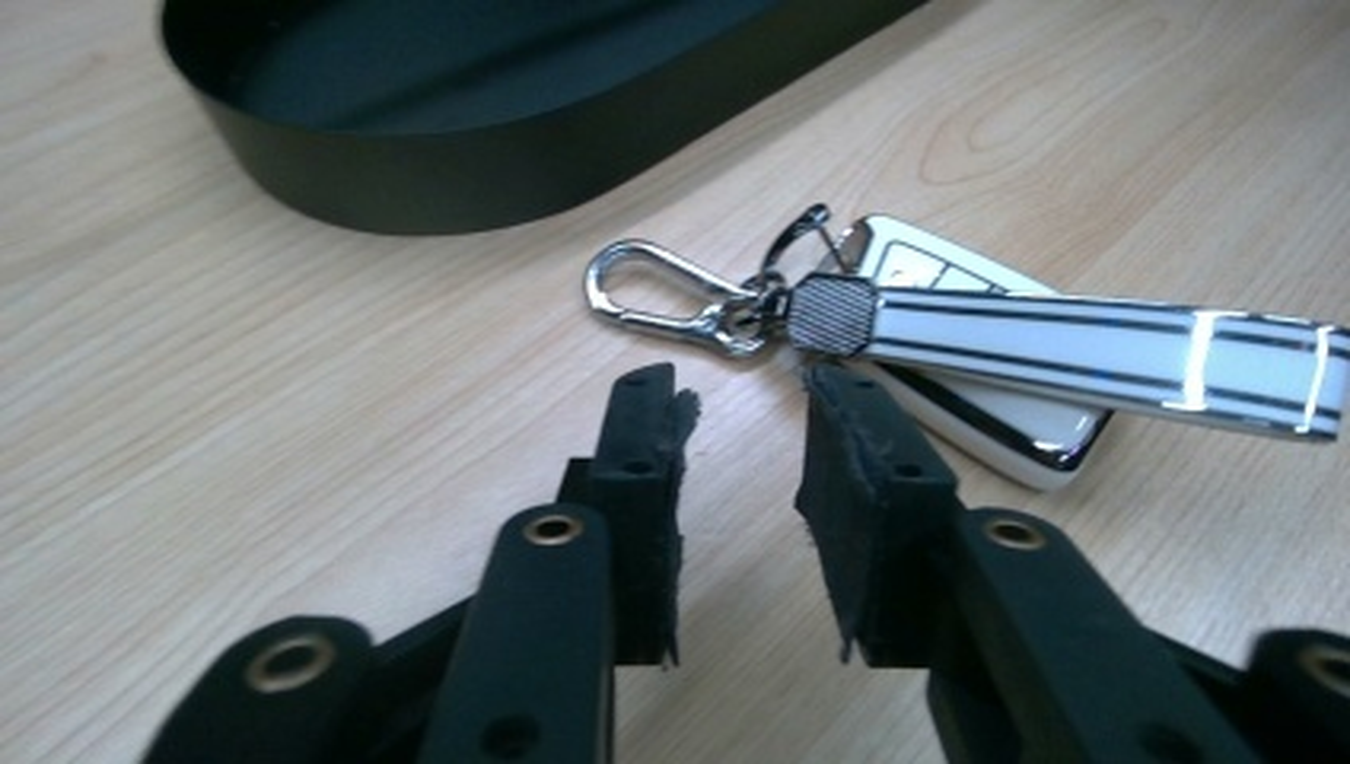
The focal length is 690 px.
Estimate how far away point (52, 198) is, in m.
0.19
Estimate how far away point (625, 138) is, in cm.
17.8
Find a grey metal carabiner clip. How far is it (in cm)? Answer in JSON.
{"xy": [727, 326], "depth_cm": 15.6}
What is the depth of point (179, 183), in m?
0.19
